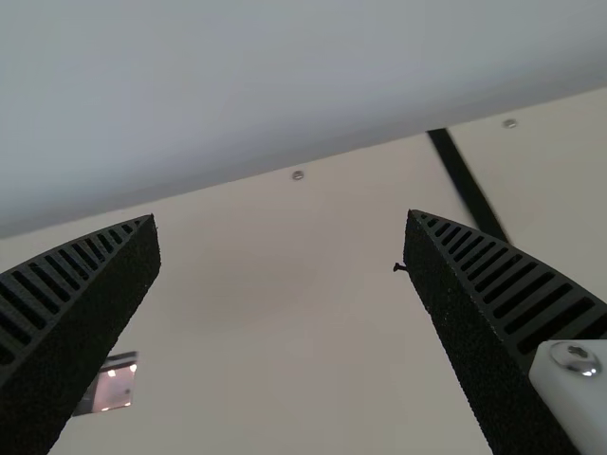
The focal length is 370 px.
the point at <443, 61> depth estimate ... 44.5cm
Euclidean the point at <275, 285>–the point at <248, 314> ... 4.0cm
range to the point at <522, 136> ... 43.3cm
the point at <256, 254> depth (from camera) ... 41.9cm
